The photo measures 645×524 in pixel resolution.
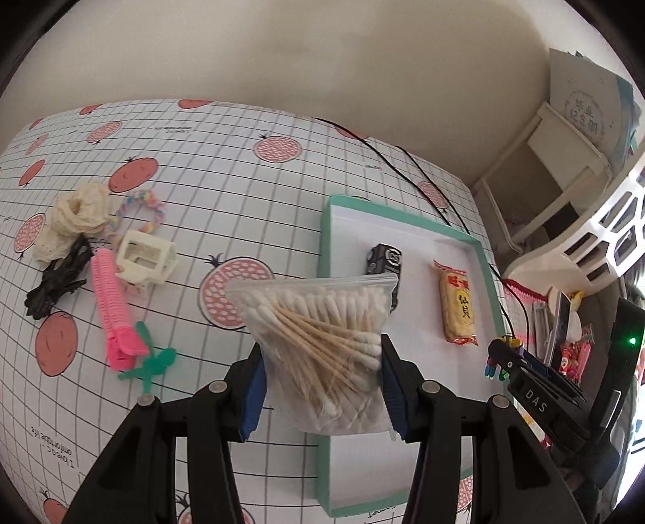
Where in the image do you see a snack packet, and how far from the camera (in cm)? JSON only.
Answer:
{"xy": [458, 308], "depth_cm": 23.4}

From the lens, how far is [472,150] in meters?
0.443

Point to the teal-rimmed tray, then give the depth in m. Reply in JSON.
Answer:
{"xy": [325, 250], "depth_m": 0.232}

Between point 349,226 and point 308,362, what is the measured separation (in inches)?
7.67

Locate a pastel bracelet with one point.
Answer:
(141, 212)

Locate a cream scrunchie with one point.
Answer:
[75,220]

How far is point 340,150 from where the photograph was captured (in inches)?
13.66

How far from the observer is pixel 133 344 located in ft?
0.454

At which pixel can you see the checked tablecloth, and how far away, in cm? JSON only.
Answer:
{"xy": [226, 190], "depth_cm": 25.2}

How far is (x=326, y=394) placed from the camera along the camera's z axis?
10.2cm

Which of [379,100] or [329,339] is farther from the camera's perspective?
[379,100]

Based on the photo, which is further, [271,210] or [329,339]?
[271,210]

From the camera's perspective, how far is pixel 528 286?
0.345 meters

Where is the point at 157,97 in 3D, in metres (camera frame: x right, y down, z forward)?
(-0.370, -0.405, 0.354)

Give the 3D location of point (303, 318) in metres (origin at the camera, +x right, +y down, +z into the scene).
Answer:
(-0.008, 0.019, 0.115)

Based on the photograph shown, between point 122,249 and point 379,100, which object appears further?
point 379,100

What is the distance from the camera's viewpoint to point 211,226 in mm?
227

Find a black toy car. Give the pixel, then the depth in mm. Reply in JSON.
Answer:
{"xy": [383, 258], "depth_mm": 230}

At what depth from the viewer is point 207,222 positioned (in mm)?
227

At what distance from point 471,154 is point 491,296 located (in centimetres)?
38.2

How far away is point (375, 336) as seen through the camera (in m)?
0.114

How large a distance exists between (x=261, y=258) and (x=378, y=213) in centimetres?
14.1

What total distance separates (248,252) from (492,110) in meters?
0.557
